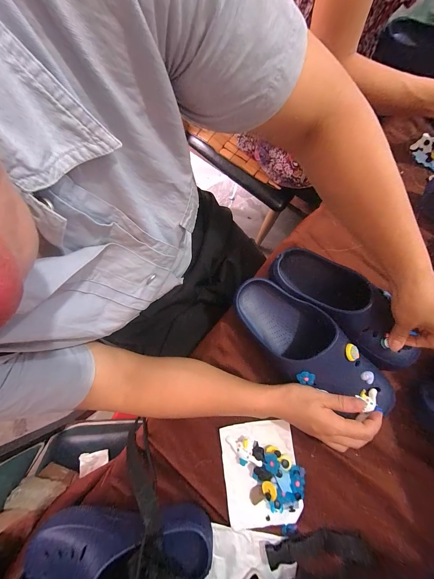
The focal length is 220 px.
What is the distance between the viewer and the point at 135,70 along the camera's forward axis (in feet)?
0.461

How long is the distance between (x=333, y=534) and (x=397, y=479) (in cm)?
13.2

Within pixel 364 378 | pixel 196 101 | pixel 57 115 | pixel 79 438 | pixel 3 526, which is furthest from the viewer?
pixel 79 438

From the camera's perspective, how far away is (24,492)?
43.4cm

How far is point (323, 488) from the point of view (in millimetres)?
365

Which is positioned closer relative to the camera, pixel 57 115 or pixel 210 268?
pixel 57 115

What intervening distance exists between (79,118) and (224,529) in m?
0.538

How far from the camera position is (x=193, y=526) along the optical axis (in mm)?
323

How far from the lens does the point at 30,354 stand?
0.234 meters

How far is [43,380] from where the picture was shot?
241mm

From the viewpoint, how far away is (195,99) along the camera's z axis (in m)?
0.184

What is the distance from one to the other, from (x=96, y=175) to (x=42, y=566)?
1.652ft

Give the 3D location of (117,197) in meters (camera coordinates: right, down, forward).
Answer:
(-0.083, -0.077, 0.187)

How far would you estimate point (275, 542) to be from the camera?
0.341 meters

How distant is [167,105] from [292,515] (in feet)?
1.778

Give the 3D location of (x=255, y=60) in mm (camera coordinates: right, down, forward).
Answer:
(28, -166, 161)

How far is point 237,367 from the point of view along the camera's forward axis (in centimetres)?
38.5

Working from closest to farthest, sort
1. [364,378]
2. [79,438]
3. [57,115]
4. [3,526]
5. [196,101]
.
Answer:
1. [57,115]
2. [196,101]
3. [364,378]
4. [3,526]
5. [79,438]

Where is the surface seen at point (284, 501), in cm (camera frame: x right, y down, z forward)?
(10.5, 32.9, 34.5)

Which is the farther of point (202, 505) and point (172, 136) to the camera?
point (202, 505)

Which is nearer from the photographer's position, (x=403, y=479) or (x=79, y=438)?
(x=403, y=479)

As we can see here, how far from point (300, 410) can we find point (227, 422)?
13.5 centimetres

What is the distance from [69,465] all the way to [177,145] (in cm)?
69.8
